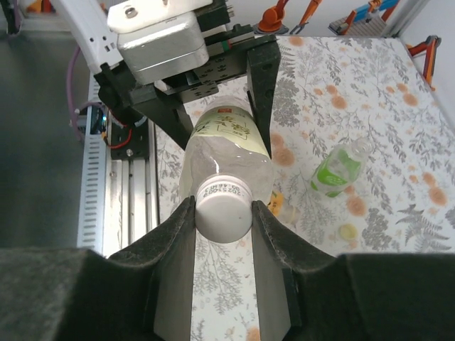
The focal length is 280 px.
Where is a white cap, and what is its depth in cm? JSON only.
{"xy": [223, 197], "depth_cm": 13.8}
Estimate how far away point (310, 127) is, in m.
0.624
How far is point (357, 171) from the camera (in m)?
0.453
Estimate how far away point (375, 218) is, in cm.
54.7
